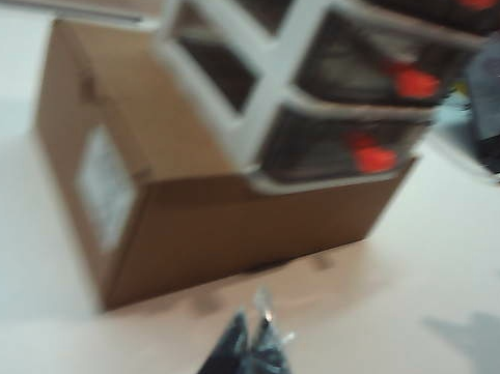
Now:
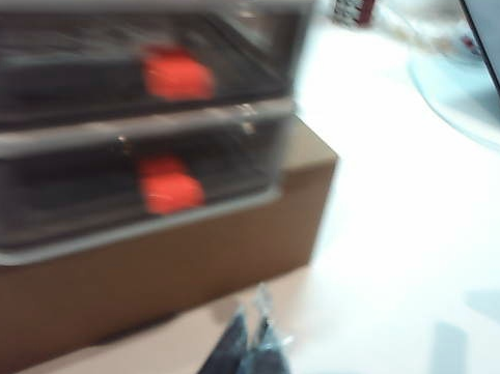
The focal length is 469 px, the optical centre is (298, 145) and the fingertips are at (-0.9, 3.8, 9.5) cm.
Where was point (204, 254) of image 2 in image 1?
[328, 215]
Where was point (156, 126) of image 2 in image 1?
[384, 114]
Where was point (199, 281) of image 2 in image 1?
[312, 237]
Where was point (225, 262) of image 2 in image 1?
[332, 225]
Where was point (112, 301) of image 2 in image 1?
[268, 240]
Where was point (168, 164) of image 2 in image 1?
[370, 141]
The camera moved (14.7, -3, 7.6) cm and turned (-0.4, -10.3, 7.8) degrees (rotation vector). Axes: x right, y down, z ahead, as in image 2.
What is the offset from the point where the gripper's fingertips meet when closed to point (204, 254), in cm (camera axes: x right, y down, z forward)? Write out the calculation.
Same point in image 1: (328, 215)
Lens distortion: small
With the camera's turn undone = (328, 215) rotated by (0.4, 10.3, -7.8) degrees = (424, 203)
Shift in x = 424 − 204 = 220 px
Pixels from centre = 424 − 298 = 126 px
Depth = (focal length × move right − pixels from centre × move ahead) ÷ shift = (469 × 14.7 − 126 × 7.6) ÷ 220 = (6894.3 − 957.6) ÷ 220 = 5936.7 ÷ 220 = 27.0 cm
Right of the camera = (x − centre x) × depth ÷ focal length = (204 − 298) × 27.0 ÷ 469 = -5.4 cm
Down from the camera = (y − centre y) × depth ÷ focal length = (254 − 145) × 27.0 ÷ 469 = 6.3 cm
Offset = (right, down, depth) − fingertips = (-5.4, 6.3, 27.0) − (-0.9, 3.8, 9.5) = (-4.5, 2.5, 17.5) cm
Is that point where the fingertips would close? no
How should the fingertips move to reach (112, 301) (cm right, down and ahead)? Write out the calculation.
Same point in image 1: (268, 240)
Lens distortion: small
With the camera's turn undone = (268, 240) rotated by (0.4, 10.3, -7.8) degrees = (365, 235)
Shift in x = 365 − 112 = 253 px
Pixels from centre = 365 − 298 = 67 px
Depth = (focal length × move right − pixels from centre × move ahead) ÷ shift = (469 × 14.7 − 67 × 7.6) ÷ 253 = (6894.3 − 509.2) ÷ 253 = 6385.1 ÷ 253 = 25.2 cm
Right of the camera = (x − centre x) × depth ÷ focal length = (112 − 298) × 25.2 ÷ 469 = -10.0 cm
Down from the camera = (y − centre y) × depth ÷ focal length = (301 − 145) × 25.2 ÷ 469 = 8.4 cm
Offset = (right, down, depth) − fingertips = (-10.0, 8.4, 25.2) − (-0.9, 3.8, 9.5) = (-9.1, 4.6, 15.7) cm
Is that point where the fingertips would close? no
